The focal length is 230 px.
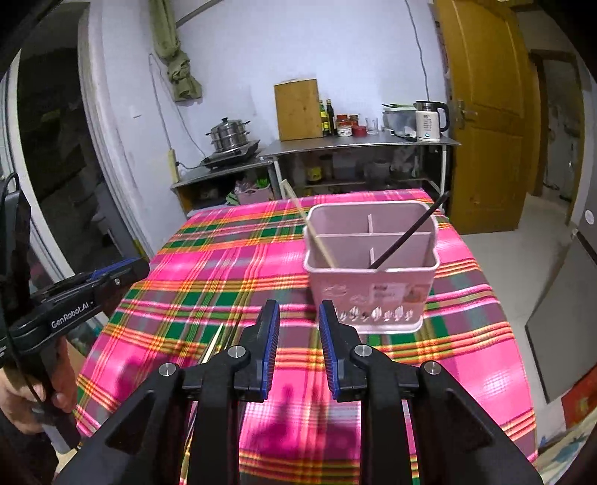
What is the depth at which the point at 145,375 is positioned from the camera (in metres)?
0.267

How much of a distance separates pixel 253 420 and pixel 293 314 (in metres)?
0.167

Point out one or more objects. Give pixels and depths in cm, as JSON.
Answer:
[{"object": "loose wooden chopstick", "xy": [214, 341], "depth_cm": 31.4}, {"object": "dark chopstick", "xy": [408, 232], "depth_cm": 19.8}, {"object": "steel shelf", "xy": [358, 141], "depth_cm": 118.3}, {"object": "pink divided utensil holder", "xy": [373, 295], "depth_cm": 24.4}]

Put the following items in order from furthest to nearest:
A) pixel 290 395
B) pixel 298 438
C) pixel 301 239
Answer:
pixel 301 239 > pixel 290 395 > pixel 298 438

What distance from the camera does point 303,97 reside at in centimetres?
134.0

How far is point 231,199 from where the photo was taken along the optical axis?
1462 mm

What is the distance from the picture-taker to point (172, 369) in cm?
6.6

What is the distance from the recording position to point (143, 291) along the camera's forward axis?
44.3 centimetres

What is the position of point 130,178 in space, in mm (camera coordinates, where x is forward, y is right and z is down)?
(1044, -993, -431)

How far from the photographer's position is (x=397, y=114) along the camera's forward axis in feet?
3.859

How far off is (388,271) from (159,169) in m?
1.535

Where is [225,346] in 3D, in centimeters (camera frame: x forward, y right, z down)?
(30.6, -10.7, 14.0)

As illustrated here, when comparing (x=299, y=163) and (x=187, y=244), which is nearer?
(x=187, y=244)

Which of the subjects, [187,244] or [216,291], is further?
[187,244]

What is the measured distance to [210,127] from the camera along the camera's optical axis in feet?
5.164

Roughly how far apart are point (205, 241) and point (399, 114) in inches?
53.69

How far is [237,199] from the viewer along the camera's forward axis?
1.482m

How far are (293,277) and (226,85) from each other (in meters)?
1.707
